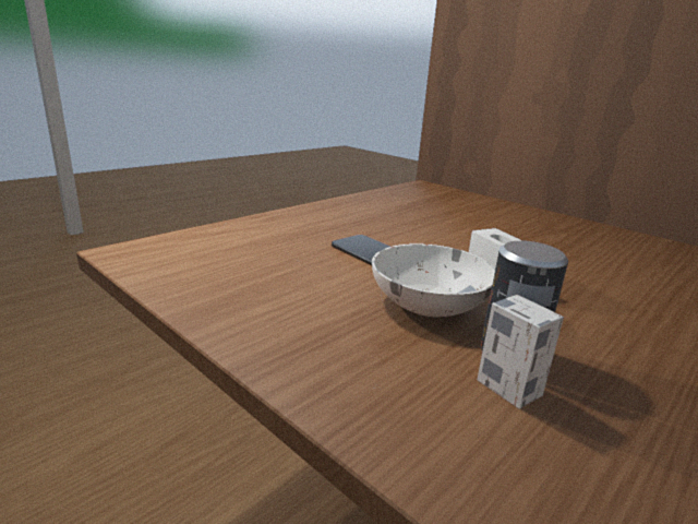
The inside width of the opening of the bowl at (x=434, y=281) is 0.153 m.
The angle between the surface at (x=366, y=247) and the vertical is 90°.
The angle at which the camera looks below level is 23°.
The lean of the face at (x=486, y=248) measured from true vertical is 0°.
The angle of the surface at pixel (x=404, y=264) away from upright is 36°.
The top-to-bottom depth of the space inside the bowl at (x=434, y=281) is 0.047 m.
